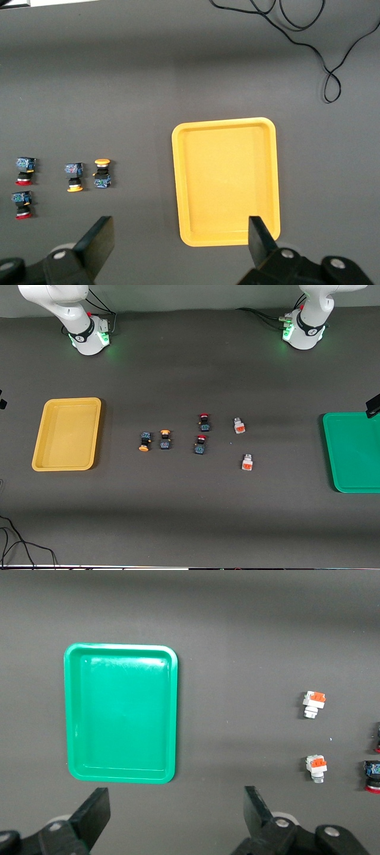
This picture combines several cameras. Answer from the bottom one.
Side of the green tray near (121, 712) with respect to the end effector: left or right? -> left
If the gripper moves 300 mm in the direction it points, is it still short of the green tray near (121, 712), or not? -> yep
